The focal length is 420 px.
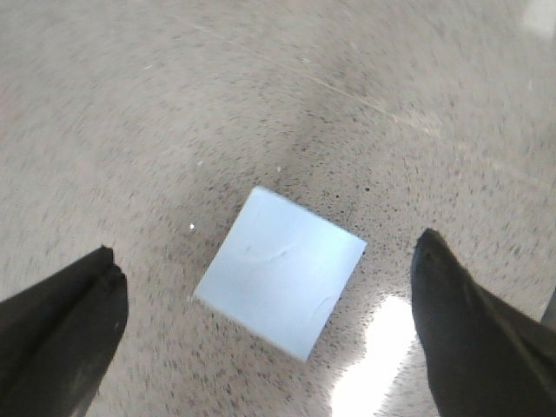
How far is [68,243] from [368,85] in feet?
0.865

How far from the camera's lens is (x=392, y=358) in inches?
11.33

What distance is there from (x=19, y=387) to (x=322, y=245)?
14.2 centimetres

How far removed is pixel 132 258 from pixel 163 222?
0.112 feet

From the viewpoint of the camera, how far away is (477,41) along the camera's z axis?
0.344 metres

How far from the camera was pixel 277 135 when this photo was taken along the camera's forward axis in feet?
1.106

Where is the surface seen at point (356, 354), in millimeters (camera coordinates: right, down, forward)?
(53, 111, 290)

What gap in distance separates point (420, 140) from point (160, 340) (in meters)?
0.241

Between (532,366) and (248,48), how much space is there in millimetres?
335

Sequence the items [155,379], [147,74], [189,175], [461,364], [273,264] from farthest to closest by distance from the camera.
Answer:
1. [147,74]
2. [189,175]
3. [155,379]
4. [273,264]
5. [461,364]

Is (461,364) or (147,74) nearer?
(461,364)

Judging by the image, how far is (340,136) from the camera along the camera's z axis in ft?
1.091

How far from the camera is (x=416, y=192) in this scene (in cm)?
31.6

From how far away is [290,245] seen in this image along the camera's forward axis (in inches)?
7.62

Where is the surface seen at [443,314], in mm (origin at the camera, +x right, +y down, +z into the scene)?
(35, 26, 90)

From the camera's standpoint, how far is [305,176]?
326 millimetres

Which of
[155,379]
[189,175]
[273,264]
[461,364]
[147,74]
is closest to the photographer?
[461,364]

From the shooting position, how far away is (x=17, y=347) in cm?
6.4

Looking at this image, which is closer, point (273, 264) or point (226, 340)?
point (273, 264)

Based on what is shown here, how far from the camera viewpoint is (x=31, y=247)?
12.87 inches

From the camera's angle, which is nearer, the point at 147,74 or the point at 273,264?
the point at 273,264

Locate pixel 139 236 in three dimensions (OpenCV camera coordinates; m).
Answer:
(-0.105, 0.036, 0.323)

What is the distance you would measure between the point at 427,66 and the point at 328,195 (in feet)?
0.436
